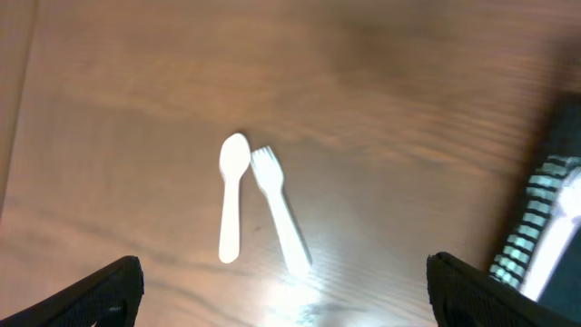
From the gripper, is the white plastic fork near (267, 169) toward the left or right edge of the image?
left

Direction to move the white spoon near (234, 153) so it's aligned with the gripper (right/left, image frame)?
right

